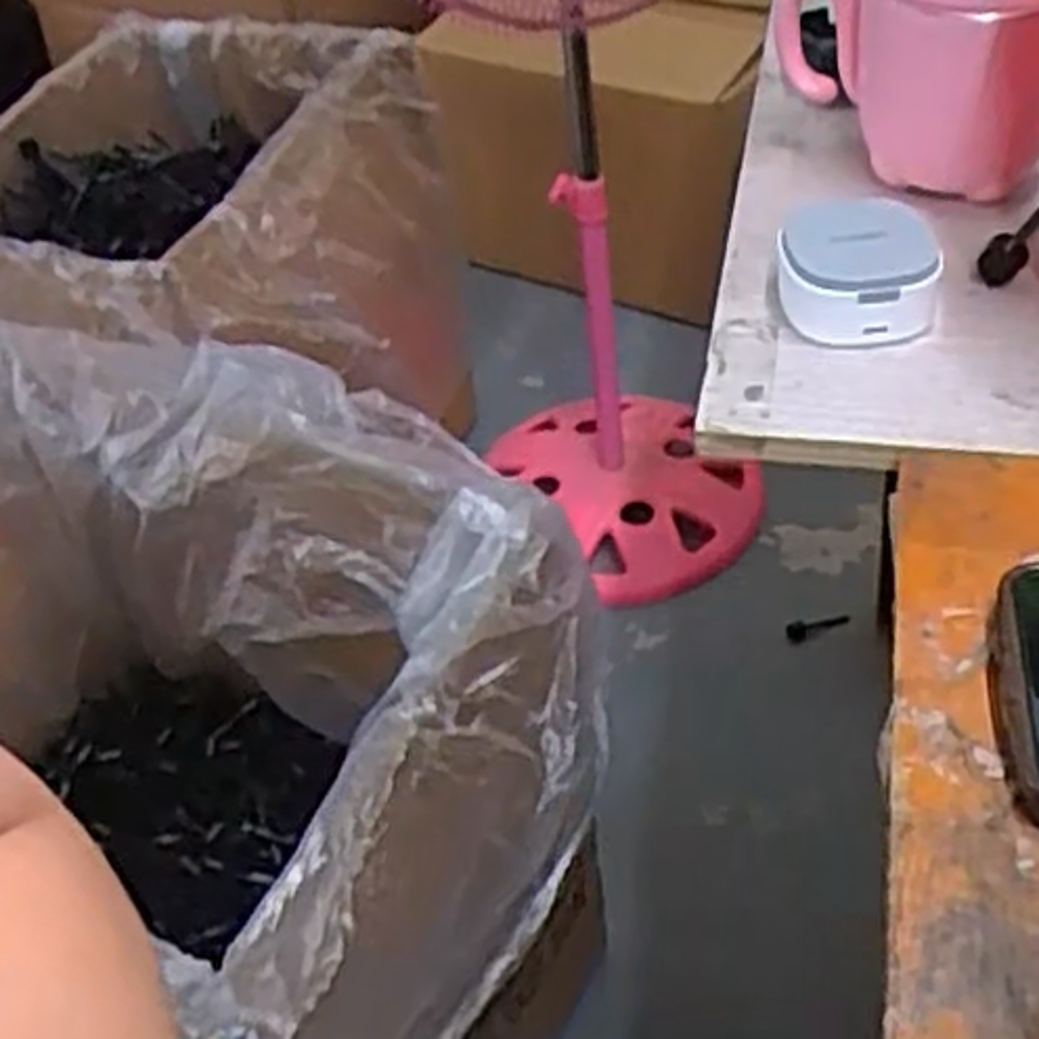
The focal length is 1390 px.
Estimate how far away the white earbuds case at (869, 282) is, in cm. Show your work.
Endpoints: (775, 272), (942, 272)
True size ≈ 5.8 cm
Size in the image = 942 - 775 = 167 px
Depth = focal length * true size / size in the image = 1390 * 5.8 / 167 = 48.3 cm
